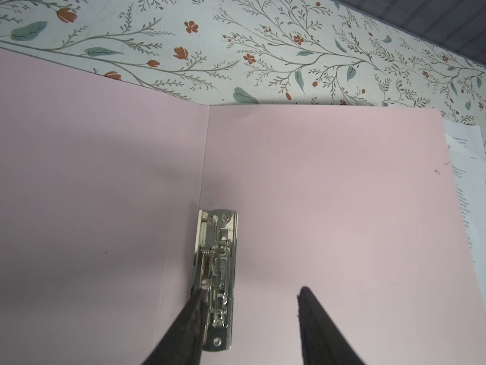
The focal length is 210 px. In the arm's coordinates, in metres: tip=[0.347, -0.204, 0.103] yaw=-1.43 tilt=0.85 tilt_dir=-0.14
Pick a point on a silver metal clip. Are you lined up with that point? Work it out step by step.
Silver metal clip: at (215, 245)
Spot straight below the gripper: (221, 284)
Offset right in the image ~ -0.006 m
Offset up in the image ~ 0.028 m
Image right, in the arm's axes = (cos(yaw), sin(yaw)) = (cos(-1.43), sin(-1.43)) = (0.140, -0.990)
Image up, in the arm's axes = (-sin(yaw), cos(yaw)) = (0.990, 0.140)
Move = offset right * image right + offset up * image up = -0.006 * (0.140, -0.990) + 0.028 * (0.990, 0.140) = (0.027, 0.010) m
Goal = tip + move = (0.347, -0.204) + (0.027, 0.010) = (0.374, -0.194) m
Distance to move = sqrt(0.027**2 + 0.010**2) = 0.029 m
Lined up (within 0.02 m)? 0.029 >= 0.02, so no
